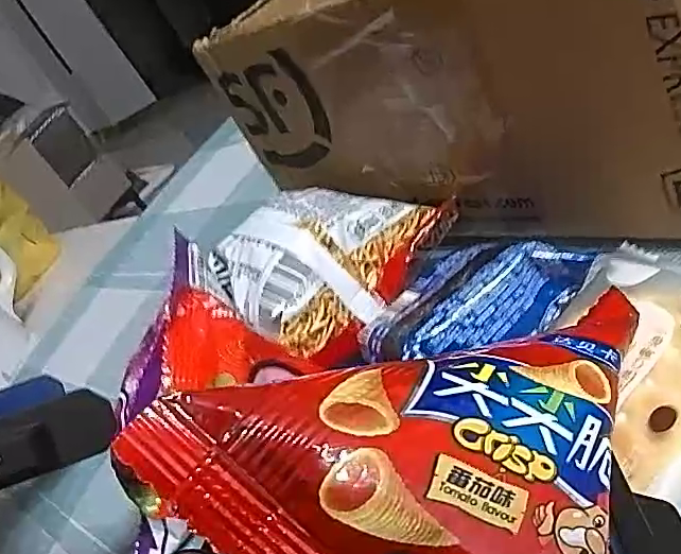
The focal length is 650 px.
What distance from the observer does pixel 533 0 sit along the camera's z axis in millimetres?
162

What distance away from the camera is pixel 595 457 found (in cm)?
9.5

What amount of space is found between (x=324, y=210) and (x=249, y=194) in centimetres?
20.8

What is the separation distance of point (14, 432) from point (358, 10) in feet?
0.598

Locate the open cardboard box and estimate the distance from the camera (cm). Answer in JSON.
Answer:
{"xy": [522, 81], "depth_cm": 18.6}

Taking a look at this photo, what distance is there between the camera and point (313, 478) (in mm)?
89

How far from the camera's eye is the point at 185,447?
3.66 inches

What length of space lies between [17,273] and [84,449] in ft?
2.446

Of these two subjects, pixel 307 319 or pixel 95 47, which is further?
pixel 95 47

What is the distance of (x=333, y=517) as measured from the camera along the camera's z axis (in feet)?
0.283

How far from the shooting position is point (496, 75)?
0.190 meters

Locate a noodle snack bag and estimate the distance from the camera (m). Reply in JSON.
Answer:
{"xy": [332, 250], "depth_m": 0.232}

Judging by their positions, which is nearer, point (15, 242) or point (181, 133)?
point (15, 242)

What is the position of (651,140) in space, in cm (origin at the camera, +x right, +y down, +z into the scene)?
(9.1, -4.1, 17.5)

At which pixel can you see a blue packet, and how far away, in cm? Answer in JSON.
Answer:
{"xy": [490, 294], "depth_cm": 18.3}

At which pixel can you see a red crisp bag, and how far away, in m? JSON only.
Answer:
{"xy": [438, 486], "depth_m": 0.089}

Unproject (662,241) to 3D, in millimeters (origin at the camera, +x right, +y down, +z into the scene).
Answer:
(111, -13, 206)

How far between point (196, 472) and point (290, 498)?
0.048 feet

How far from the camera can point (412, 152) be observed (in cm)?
24.1

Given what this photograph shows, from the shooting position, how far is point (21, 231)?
0.976 meters

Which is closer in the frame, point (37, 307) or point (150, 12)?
point (37, 307)
